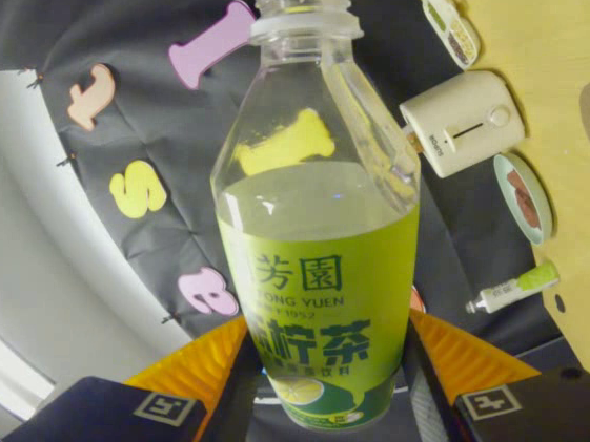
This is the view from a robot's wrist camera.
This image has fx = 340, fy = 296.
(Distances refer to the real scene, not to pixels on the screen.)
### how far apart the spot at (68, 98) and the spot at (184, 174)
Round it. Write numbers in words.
sixty-one centimetres

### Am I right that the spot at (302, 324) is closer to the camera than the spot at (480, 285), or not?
yes

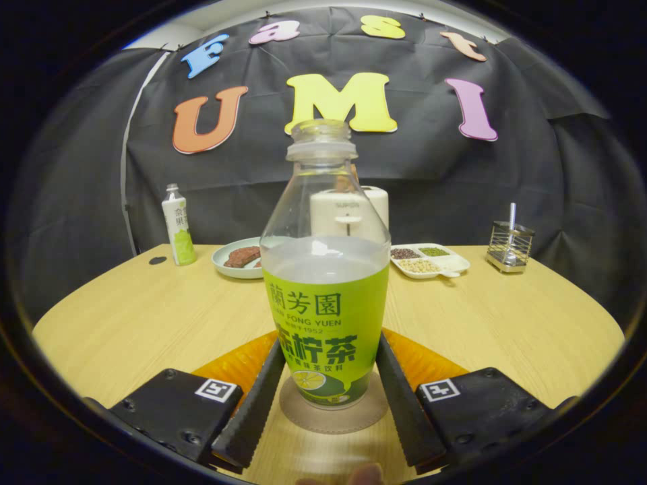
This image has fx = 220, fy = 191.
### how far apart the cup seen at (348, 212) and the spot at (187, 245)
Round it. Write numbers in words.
forty-nine centimetres

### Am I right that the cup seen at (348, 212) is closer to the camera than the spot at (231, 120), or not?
yes

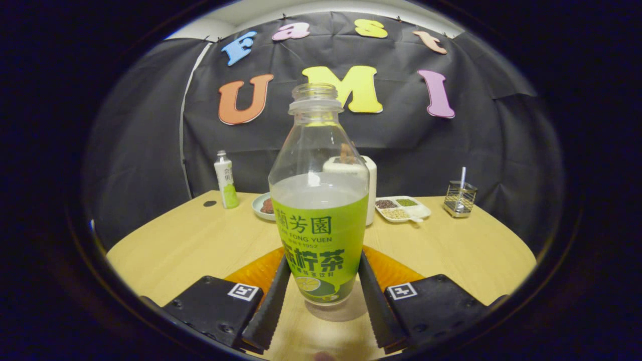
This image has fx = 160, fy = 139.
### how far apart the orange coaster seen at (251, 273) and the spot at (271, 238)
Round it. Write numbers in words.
twenty-seven centimetres

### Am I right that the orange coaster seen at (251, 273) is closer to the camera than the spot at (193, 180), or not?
yes

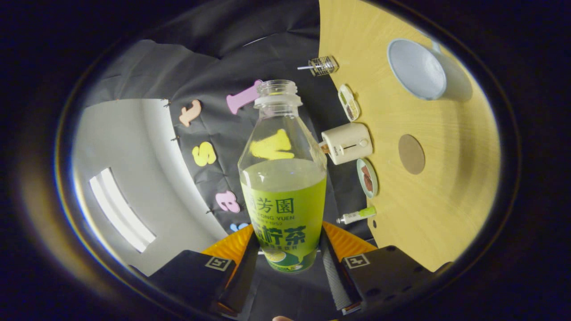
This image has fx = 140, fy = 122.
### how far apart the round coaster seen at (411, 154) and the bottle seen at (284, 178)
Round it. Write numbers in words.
forty centimetres

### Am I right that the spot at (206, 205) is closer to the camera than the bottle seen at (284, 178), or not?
no

